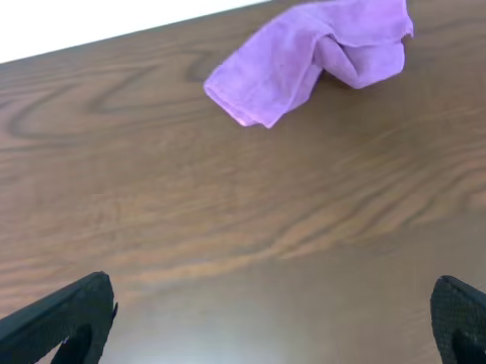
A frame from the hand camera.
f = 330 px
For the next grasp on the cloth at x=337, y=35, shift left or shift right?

right

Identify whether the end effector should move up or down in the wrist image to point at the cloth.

up

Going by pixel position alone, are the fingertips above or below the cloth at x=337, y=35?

below

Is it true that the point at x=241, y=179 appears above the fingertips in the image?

yes

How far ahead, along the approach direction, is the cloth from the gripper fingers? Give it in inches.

14.2 in

